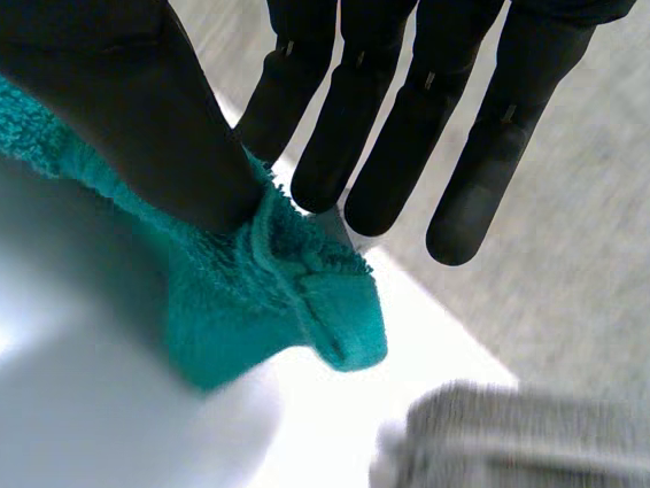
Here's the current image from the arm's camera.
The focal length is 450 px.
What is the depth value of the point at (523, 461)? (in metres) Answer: 0.204m
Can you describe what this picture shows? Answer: A black robotic hand is gripping a teal fuzzy cloth over a white surface, with a speckled grey area behind and a blurry grey object in the lower right corner.
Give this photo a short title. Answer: Robot hand holding a teal cloth
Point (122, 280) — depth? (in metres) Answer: 0.220m
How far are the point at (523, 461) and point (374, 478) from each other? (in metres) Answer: 0.074m
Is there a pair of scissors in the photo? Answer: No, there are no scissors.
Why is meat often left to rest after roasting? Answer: Resting lets the juices settle back into the meat so fewer run out when it is sliced.
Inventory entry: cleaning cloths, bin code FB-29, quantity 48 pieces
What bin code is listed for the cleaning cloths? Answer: The bin code is FB-29.
